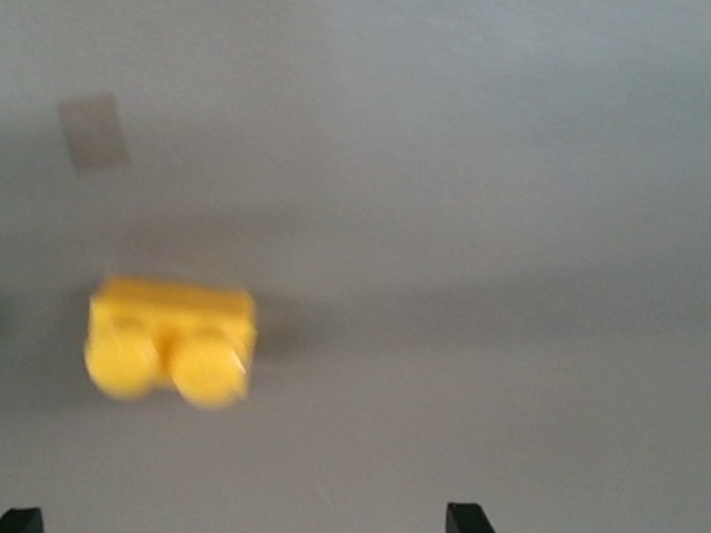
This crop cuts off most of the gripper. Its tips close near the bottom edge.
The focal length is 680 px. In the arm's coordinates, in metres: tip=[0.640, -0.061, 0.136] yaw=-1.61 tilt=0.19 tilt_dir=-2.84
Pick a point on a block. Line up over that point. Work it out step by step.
Block: pixel (183, 337)
Going straight down, the gripper lands at: (246, 347)
Offset right in the image ≈ -0.025 m
Offset up in the image ≈ 0.004 m
Image right, in the arm's axes = (cos(yaw), sin(yaw)) = (cos(-1.61), sin(-1.61)) = (-0.039, -0.999)
Image up, in the arm's axes = (-sin(yaw), cos(yaw)) = (0.999, -0.039)
Move = offset right * image right + offset up * image up = -0.025 * (-0.039, -0.999) + 0.004 * (0.999, -0.039) = (0.005, 0.025) m
Target = tip + move = (0.640, -0.061) + (0.005, 0.025) = (0.645, -0.036) m
Distance to move = sqrt(0.005^2 + 0.025^2) = 0.025 m
Lined up already (within 0.02 m)? 0.025 >= 0.02, so no
